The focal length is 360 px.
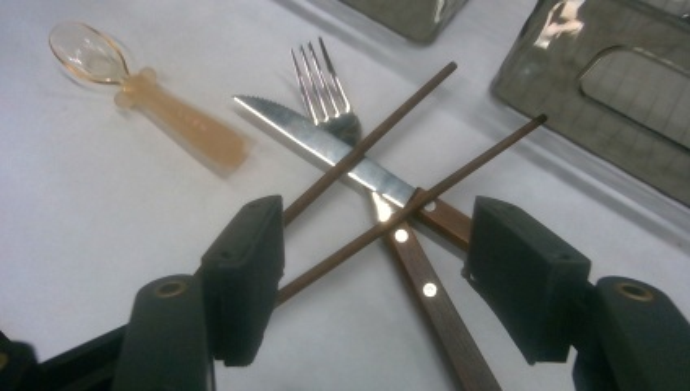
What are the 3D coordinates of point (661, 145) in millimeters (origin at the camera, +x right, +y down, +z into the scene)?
(144, -23, 160)

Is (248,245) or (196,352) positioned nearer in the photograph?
(196,352)

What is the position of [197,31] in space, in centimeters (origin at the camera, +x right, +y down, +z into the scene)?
(-9.1, -10.1, 21.7)

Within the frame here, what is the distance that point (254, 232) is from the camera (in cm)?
7.9

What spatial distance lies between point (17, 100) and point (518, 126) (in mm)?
280

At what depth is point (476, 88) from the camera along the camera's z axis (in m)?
0.20

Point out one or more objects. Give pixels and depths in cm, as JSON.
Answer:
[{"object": "fork", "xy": [326, 90], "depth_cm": 20.2}]

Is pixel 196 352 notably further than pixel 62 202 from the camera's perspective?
No

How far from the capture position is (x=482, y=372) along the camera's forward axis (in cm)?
14.4

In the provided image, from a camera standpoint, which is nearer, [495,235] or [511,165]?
[495,235]

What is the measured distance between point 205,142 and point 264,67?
0.209 ft

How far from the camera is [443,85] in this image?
0.21m

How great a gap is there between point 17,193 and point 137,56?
9.7 centimetres

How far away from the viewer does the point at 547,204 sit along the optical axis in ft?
0.59

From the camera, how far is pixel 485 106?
201mm

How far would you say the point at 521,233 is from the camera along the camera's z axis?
0.257ft

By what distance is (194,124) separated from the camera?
0.17 m

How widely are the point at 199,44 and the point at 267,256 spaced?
18.2 centimetres
